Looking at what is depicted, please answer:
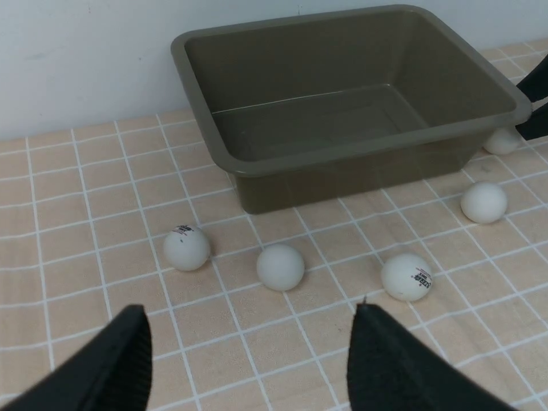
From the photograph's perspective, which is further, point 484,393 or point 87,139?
point 87,139

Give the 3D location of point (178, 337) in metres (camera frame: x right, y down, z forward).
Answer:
(-0.075, 0.105, 0.404)

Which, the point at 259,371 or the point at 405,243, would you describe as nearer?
the point at 259,371

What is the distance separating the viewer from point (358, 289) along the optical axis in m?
0.449

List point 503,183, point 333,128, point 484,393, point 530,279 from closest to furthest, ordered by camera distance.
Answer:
point 484,393, point 530,279, point 503,183, point 333,128

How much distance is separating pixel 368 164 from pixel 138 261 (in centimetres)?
22.5

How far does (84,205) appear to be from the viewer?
491 millimetres

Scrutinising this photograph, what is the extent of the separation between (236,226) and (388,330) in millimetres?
391

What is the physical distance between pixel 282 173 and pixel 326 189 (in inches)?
2.69

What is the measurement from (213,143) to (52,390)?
36.4 centimetres

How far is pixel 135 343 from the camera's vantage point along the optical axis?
0.098 metres

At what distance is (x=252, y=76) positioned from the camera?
594 millimetres

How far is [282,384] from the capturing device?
0.385m

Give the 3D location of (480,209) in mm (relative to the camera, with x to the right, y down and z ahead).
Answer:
(190, 4, 493)

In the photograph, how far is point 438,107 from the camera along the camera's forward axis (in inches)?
23.26

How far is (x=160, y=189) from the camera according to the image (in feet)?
1.685

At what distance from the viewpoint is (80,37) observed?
0.511 m

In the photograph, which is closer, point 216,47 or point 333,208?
point 333,208

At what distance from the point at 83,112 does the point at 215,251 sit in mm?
242

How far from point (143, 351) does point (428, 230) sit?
43.4 cm

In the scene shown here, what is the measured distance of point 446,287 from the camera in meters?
0.458

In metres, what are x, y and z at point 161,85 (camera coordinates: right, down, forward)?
(-0.129, -0.138, 0.586)

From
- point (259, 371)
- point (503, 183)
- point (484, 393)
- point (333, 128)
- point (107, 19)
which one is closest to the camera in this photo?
point (484, 393)
